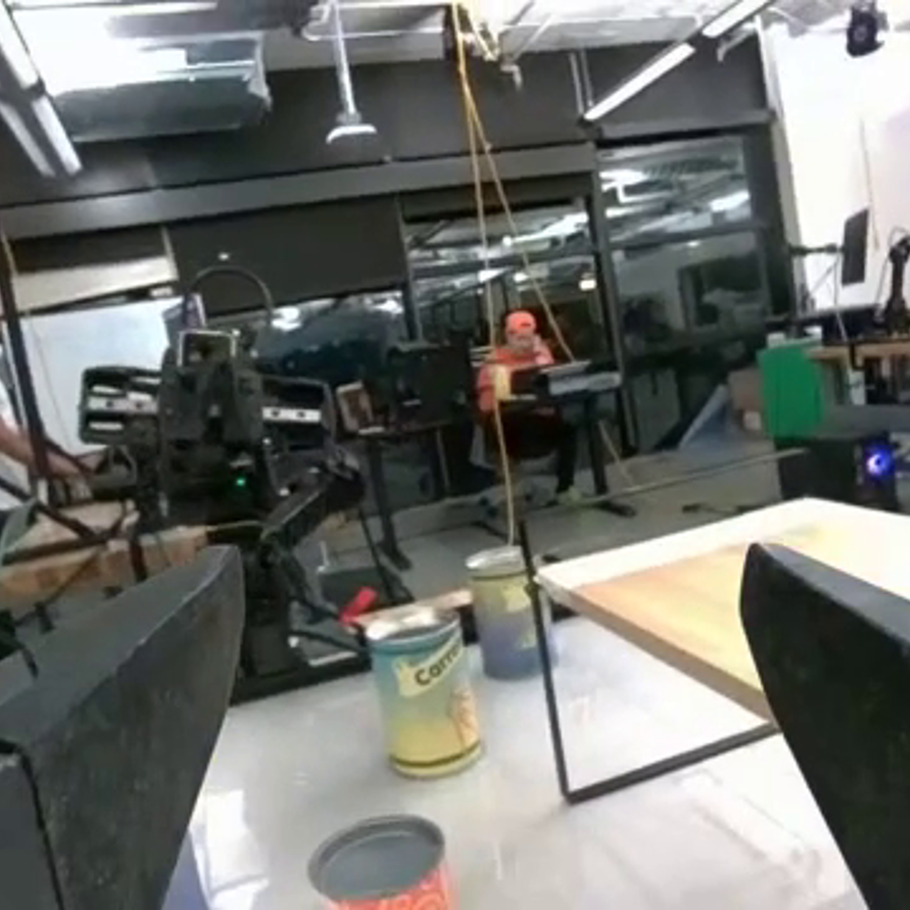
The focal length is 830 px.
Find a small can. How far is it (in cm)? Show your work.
Position in the image: (415, 633)
Opposite edges: (409, 607), (438, 774)
Span in the image = √((438 - 409)² + (774 - 607)²) = 169 px
Physical span ≈ 11.4 cm
Distance from the camera = focal length × physical span / span in the image = 830 × 11.4 / 169 = 56.0 cm
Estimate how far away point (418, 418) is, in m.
3.883
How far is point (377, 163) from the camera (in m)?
4.457
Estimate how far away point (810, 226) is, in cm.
471.8
